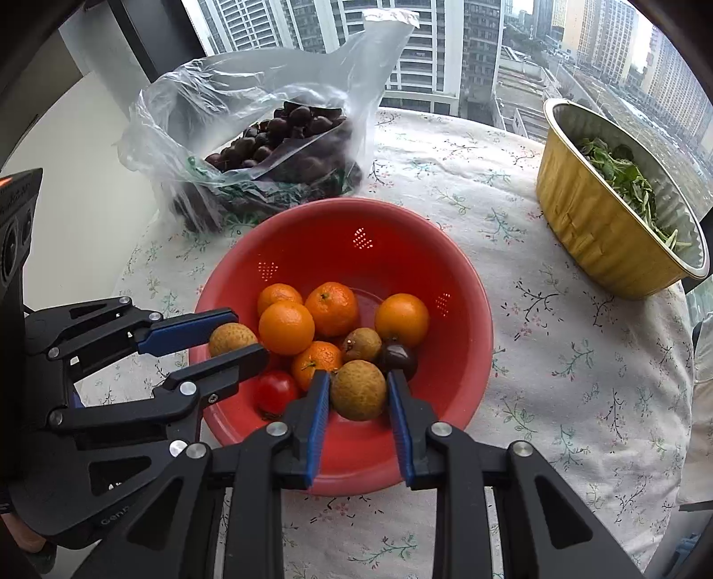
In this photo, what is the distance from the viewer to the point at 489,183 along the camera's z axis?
0.251 meters

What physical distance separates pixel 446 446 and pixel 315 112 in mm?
340

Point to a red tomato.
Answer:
(276, 392)

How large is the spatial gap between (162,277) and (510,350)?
0.367 metres

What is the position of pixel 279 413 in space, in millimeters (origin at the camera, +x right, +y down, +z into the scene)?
(-53, 71, 172)

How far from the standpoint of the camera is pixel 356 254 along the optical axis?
21.4cm

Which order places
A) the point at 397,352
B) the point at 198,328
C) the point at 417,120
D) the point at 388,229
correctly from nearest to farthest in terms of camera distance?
the point at 198,328
the point at 397,352
the point at 388,229
the point at 417,120

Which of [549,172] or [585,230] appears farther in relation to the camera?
[549,172]

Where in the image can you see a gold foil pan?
(597, 232)

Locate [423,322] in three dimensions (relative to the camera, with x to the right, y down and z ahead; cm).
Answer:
(4.3, 0.8, 17.5)

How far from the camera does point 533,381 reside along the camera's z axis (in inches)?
6.87

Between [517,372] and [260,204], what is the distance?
267mm

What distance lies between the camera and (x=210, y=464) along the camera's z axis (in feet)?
0.205

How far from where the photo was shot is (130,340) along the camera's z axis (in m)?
0.104

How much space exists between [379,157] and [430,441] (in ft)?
0.992

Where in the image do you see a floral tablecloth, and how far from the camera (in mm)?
[557, 356], 177 mm

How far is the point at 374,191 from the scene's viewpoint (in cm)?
26.3

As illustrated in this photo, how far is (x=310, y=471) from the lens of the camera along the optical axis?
6.9 cm

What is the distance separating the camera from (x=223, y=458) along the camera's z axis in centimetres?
6.7

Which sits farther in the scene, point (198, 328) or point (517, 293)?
point (517, 293)
